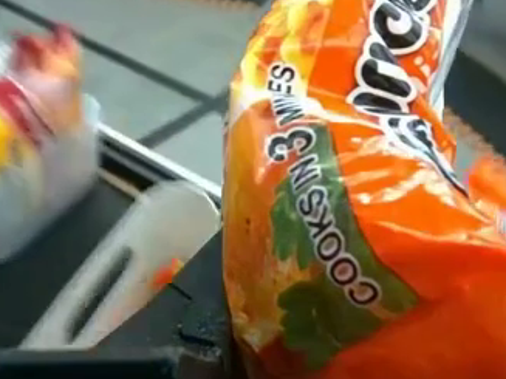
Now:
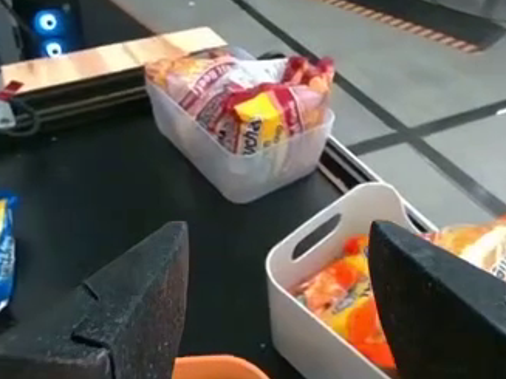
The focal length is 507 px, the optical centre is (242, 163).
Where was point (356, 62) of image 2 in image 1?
[143, 41]
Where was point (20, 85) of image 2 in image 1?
out of view
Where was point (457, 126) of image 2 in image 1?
hidden
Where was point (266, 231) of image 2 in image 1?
[42, 291]
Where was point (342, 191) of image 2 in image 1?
[139, 199]
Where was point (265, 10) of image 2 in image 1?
[31, 4]
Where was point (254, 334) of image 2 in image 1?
out of view
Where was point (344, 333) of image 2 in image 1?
out of view
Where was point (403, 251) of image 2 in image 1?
on the gripper
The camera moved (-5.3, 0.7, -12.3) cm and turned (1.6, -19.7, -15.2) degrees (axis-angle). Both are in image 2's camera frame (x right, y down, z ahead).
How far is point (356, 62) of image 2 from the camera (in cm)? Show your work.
In image 1: (143, 41)
Lens distortion: small
Without the rotation = (143, 41) rotated by (-1.6, 19.7, 15.2) degrees = (351, 57)
Disparity in x = 351 - 356 = -5 px, too small to triangulate
Estimated depth: about 247.5 cm
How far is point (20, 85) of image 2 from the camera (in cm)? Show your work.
In image 1: out of view, so can't triangulate
Estimated depth: about 61.2 cm
